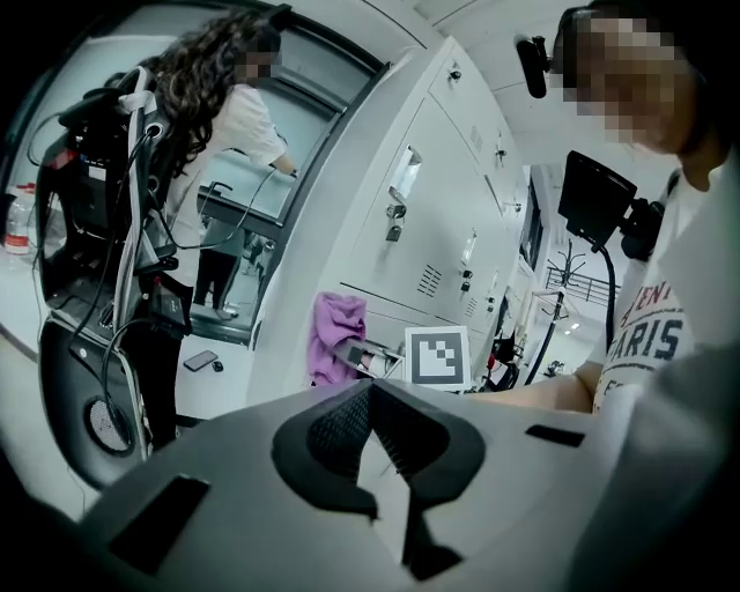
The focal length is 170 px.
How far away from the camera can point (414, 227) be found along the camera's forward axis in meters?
0.311

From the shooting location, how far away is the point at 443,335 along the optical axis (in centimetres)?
16.7

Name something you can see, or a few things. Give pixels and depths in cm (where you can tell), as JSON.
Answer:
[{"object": "cloth", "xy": [335, 335], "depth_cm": 21.0}, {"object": "lockers", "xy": [427, 220], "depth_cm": 32.5}, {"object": "person", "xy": [226, 126]}]

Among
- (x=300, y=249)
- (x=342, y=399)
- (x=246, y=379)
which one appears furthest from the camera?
(x=246, y=379)

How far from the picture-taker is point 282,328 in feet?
1.090

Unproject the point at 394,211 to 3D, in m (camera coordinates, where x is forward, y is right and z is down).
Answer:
(0.259, 0.038, -0.133)

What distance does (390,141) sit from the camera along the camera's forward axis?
0.232m

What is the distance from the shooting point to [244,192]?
67.7cm

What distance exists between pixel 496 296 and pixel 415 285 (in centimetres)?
61.1

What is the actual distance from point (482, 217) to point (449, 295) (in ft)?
0.886

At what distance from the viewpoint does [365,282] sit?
285mm

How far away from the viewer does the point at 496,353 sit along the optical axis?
1.930m

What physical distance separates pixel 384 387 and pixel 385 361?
0.096m

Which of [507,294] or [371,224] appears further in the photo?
[507,294]

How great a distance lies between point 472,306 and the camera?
0.568 m

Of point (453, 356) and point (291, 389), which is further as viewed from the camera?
point (291, 389)

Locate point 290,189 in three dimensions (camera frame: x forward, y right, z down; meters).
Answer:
(0.785, -0.417, -0.553)

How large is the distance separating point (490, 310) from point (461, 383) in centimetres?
60.8
